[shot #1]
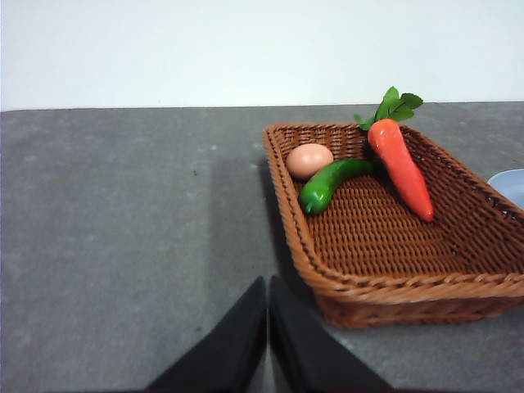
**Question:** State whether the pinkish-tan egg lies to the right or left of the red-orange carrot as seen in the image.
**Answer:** Left.

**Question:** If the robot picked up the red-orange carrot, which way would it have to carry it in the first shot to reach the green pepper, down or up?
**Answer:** Down.

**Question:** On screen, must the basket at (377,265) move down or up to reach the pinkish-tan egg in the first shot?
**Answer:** Up.

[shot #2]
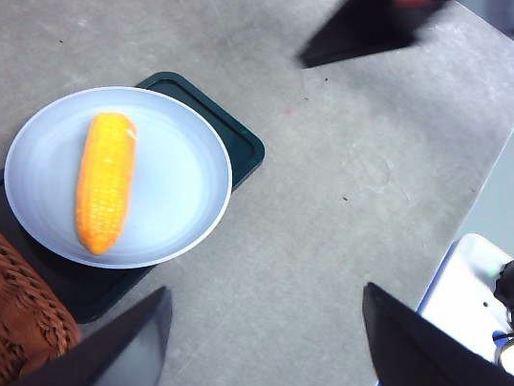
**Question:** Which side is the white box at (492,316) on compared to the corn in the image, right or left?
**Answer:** Right.

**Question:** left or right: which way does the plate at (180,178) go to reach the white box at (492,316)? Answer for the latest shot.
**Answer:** Right.

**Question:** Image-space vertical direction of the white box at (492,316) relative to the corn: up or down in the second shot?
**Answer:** Down.

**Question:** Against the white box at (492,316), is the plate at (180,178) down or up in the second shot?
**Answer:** Up.

